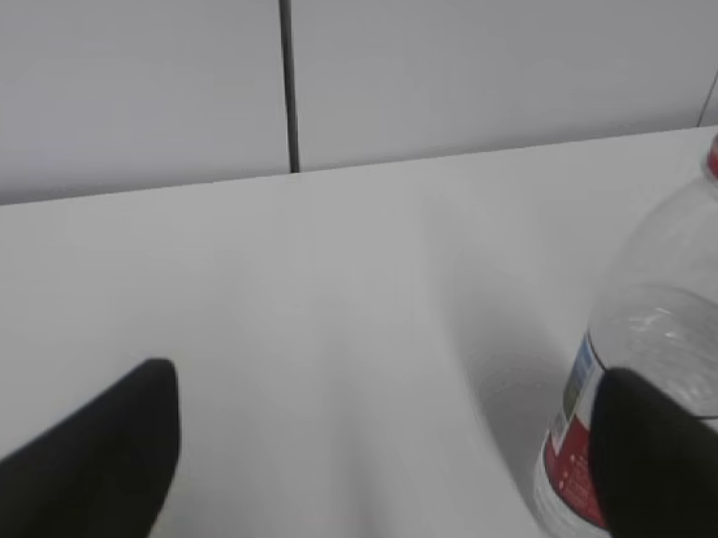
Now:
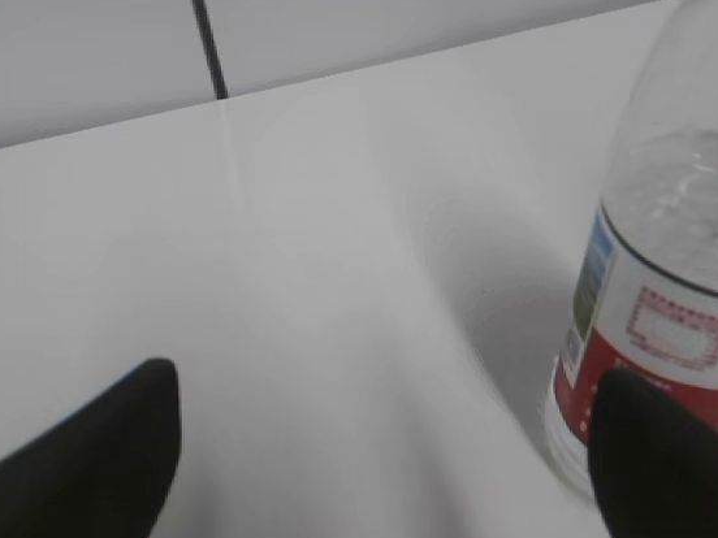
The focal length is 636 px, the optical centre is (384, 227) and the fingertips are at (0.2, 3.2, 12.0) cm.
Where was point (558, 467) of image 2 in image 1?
[540, 517]
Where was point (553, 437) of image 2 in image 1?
[539, 493]
